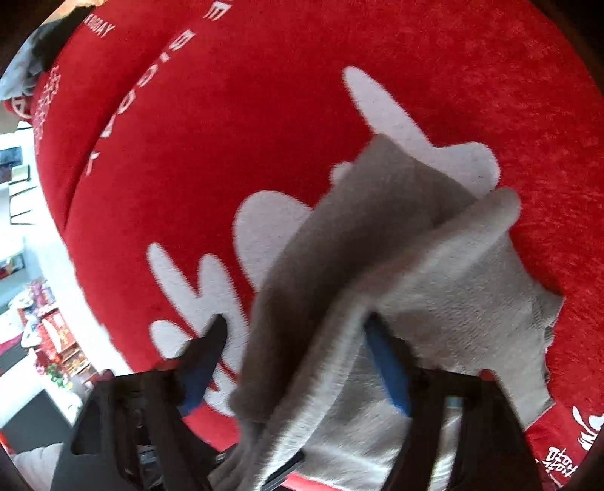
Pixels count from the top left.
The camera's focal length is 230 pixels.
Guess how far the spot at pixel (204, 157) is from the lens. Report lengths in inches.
around 5.4 in
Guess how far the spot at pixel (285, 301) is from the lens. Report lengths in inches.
around 5.3 in
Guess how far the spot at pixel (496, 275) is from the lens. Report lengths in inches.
around 4.2 in
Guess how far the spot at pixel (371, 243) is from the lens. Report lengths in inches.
around 4.9 in
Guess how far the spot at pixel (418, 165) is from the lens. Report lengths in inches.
around 4.4 in
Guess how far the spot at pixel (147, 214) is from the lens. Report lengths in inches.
around 6.2 in
